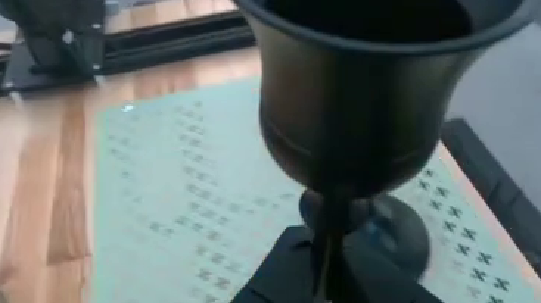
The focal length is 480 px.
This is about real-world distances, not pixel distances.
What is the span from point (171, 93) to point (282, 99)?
53.2 cm

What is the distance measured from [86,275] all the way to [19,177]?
0.161m

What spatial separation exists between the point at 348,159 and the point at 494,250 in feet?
1.156

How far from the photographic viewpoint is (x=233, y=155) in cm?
50.4

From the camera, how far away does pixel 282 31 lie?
0.203 feet

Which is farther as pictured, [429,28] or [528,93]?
[528,93]

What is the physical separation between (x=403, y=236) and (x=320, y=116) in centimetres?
18.0

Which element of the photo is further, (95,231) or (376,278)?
(95,231)

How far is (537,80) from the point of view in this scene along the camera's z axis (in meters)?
1.857

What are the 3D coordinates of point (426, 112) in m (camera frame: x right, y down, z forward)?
(0.023, -0.006, 0.072)

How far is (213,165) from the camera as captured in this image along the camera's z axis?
496 mm

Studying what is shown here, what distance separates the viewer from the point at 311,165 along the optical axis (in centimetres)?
8.0

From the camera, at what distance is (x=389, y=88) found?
0.065m

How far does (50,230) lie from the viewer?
45.1 cm

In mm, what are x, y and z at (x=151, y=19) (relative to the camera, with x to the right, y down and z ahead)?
(-174, -191, 708)

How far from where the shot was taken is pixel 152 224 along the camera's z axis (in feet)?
1.468

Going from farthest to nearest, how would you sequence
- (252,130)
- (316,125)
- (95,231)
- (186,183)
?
(252,130)
(186,183)
(95,231)
(316,125)
